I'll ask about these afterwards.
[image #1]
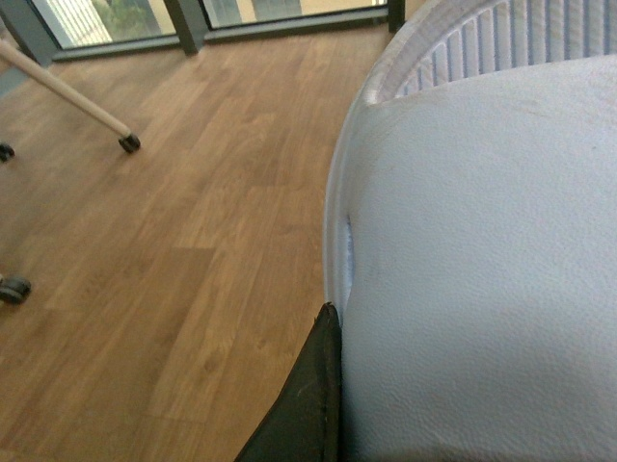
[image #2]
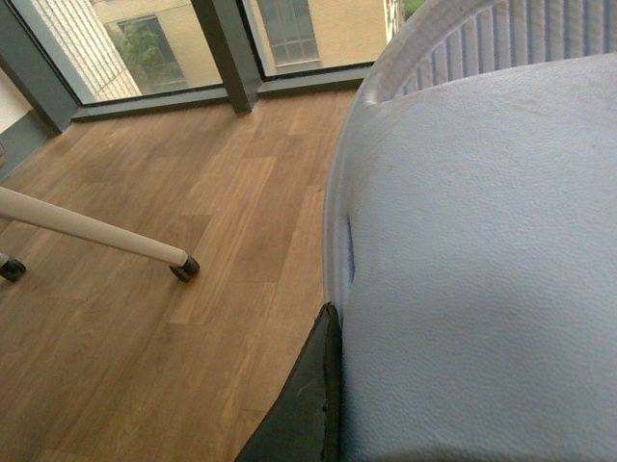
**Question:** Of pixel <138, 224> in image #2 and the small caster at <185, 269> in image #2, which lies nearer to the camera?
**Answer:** The small caster at <185, 269> in image #2 is in front.

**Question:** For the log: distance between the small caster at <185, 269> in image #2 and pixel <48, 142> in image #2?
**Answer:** Somewhere around 115.1 cm.

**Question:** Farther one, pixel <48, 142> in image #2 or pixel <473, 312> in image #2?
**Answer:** Pixel <48, 142> in image #2 sits farther back.

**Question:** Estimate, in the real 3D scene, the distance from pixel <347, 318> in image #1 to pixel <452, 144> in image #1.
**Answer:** I get 4.3 cm.

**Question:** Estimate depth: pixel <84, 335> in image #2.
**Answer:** Close to 76.8 cm.

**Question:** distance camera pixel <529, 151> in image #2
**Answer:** I'd estimate 7.1 cm.

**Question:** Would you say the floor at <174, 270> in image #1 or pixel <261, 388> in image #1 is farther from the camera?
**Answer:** The more distant is the floor at <174, 270> in image #1.

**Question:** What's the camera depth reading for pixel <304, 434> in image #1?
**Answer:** 6.2 cm, roughly.

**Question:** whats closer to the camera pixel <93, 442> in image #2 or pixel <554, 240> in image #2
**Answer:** Looks like pixel <554, 240> in image #2.

